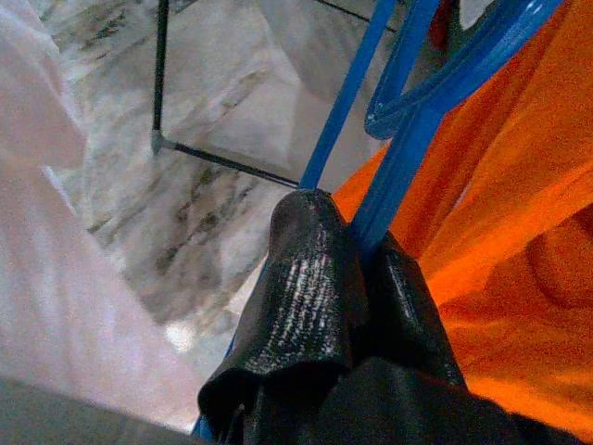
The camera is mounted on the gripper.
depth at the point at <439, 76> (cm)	6.8
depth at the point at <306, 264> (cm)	6.0
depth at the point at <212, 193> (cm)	89.1
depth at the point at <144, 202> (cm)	84.9
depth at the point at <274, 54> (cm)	97.1
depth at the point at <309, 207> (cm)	7.3
